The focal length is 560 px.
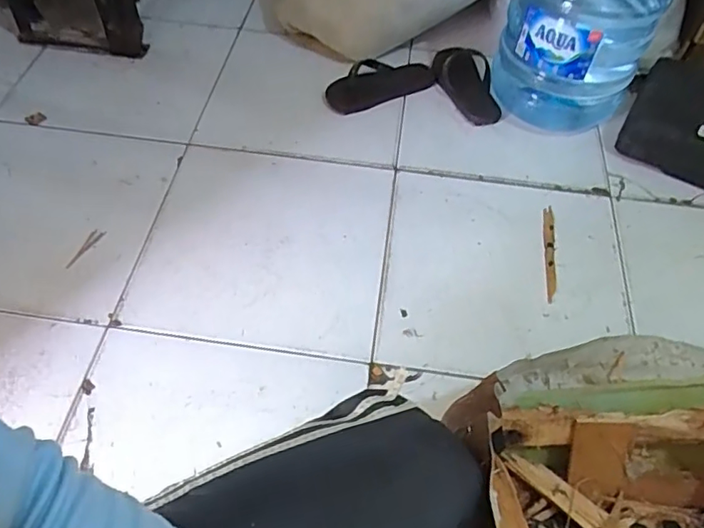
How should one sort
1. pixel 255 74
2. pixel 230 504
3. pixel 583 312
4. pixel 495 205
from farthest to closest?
pixel 255 74 → pixel 495 205 → pixel 583 312 → pixel 230 504

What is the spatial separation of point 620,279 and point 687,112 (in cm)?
39.4

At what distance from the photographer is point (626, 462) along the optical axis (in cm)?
64.2

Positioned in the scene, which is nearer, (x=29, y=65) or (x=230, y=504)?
(x=230, y=504)

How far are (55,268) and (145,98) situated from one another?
37.9 cm

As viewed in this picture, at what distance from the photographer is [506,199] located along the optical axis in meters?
1.005

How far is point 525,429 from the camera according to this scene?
62.7cm

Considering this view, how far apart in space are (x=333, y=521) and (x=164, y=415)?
42.5 centimetres

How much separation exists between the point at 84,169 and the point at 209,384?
45.3cm

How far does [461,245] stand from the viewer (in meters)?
0.951

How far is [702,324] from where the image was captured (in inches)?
34.49

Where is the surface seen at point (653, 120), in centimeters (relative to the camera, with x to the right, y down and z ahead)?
(54.2, -25.9, 101.7)

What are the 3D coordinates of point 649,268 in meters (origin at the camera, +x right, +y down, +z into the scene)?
(0.491, 0.008, 0.932)

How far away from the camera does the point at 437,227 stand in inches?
38.33

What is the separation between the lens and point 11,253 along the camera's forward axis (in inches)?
35.30

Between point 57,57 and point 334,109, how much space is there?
1.844ft

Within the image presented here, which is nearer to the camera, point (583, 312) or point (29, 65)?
point (583, 312)

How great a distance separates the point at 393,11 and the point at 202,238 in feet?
2.089

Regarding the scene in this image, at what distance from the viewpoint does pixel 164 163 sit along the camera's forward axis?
1007 mm

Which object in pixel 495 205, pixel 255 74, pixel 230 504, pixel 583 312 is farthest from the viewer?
pixel 255 74

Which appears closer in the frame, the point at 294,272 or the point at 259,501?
the point at 259,501

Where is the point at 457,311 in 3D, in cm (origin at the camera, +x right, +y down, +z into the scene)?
(16.4, 7.4, 87.8)

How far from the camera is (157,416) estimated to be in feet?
2.524
